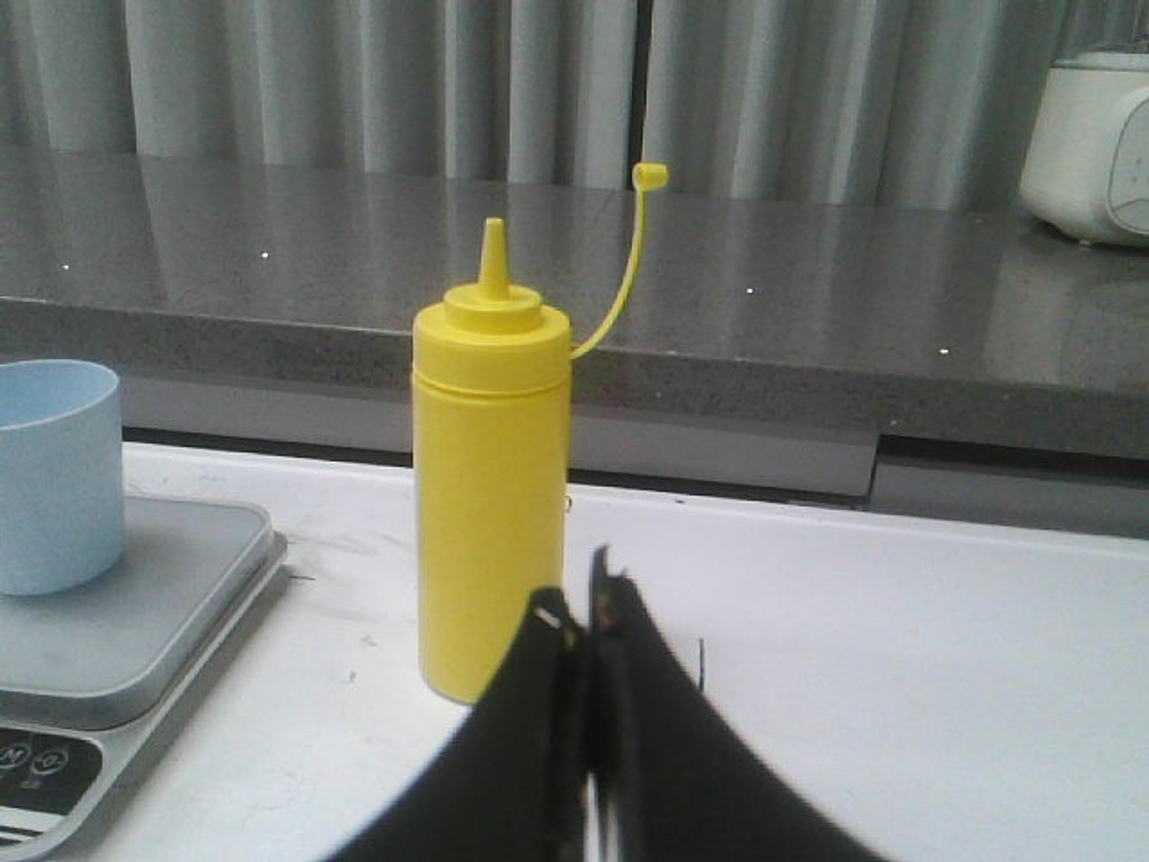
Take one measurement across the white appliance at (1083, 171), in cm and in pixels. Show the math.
Physical size ≈ 18.2 cm
Opposite edges: (1083, 52), (1083, 243)
Size in the image = 243 - 52 = 191 px
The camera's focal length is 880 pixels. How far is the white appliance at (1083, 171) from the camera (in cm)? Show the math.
Distance from the camera = focal length * physical size / size in the image = 880 * 18.2 / 191 = 83.9 cm
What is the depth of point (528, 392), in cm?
32.9
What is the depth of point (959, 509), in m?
0.557
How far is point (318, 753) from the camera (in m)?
0.356
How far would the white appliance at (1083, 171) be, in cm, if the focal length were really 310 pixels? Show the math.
Distance from the camera = focal length * physical size / size in the image = 310 * 18.2 / 191 = 29.5 cm
